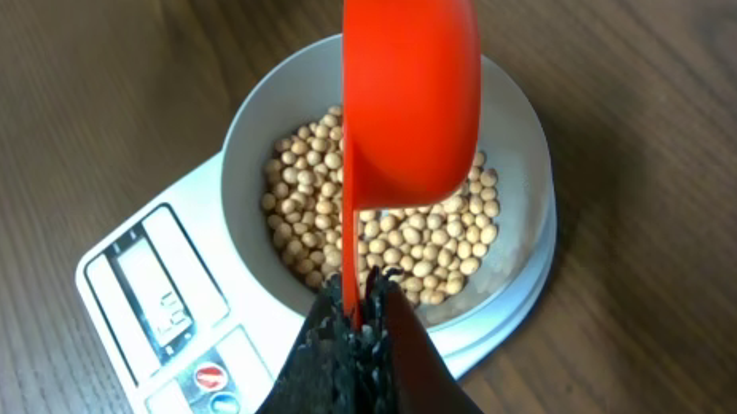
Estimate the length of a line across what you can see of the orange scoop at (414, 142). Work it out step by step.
Real size: about 2.8 cm
Endpoints: (344, 142), (475, 142)
Size in pixels = 475 - 344 = 131 px
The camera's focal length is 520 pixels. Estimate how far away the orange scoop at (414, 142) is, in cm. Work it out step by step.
Depth = focal length * real size / size in pixels = 520 * 2.8 / 131 = 11.1 cm
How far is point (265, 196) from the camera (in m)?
0.212
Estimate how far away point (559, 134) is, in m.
0.273
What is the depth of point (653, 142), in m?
0.265
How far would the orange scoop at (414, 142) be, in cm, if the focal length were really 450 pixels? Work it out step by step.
Depth = focal length * real size / size in pixels = 450 * 2.8 / 131 = 9.6 cm
